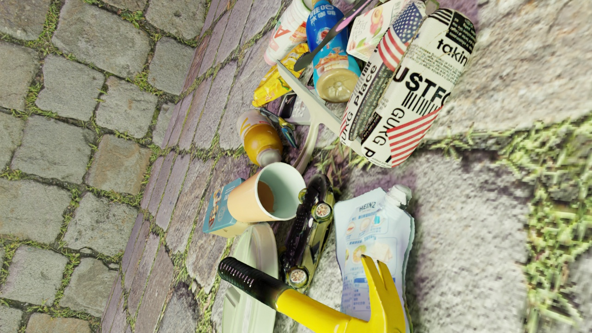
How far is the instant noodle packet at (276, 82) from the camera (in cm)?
80.1
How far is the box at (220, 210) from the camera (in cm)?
79.0
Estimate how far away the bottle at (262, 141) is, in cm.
77.8
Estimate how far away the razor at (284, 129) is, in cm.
74.3
